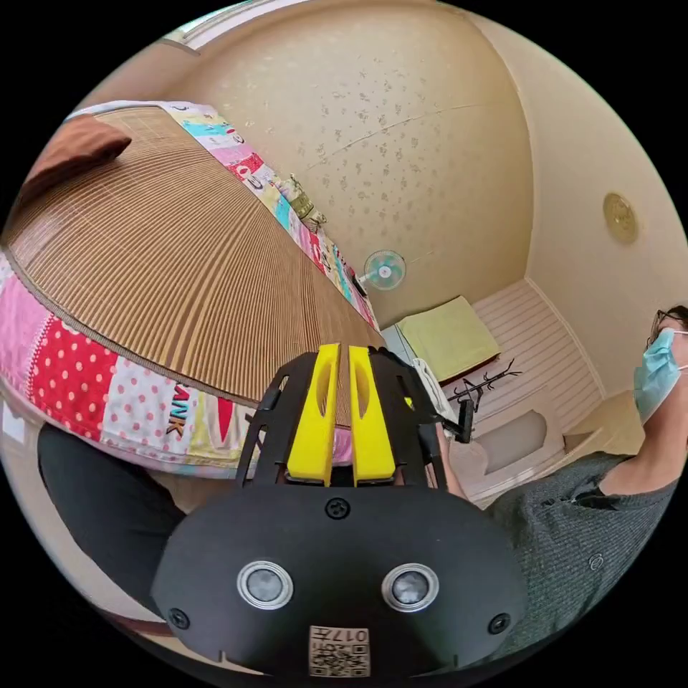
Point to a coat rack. 484,383
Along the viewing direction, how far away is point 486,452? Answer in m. 2.18 m
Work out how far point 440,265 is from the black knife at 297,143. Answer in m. I can't spot any black knife.
